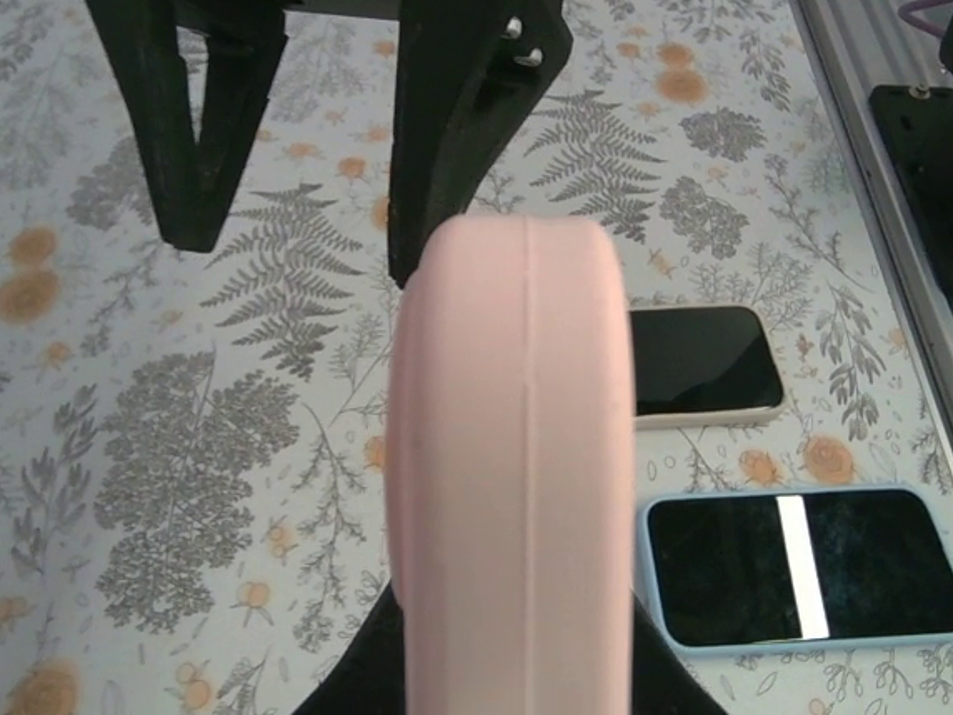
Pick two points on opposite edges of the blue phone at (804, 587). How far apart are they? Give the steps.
Physical span ≈ 7.4 cm
Opposite edges: (800, 493), (807, 649)
Span in the image = √((807 − 800)² + (649 − 493)²) = 156 px
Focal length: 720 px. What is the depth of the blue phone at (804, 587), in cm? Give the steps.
Distance from the camera = focal length × physical span / span in the image = 720 × 7.4 / 156 = 34.2 cm
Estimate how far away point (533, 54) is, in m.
0.182
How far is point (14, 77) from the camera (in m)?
0.561
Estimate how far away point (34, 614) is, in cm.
34.0
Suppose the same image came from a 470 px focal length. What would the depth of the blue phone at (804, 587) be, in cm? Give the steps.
Distance from the camera = focal length × physical span / span in the image = 470 × 7.4 / 156 = 22.3 cm
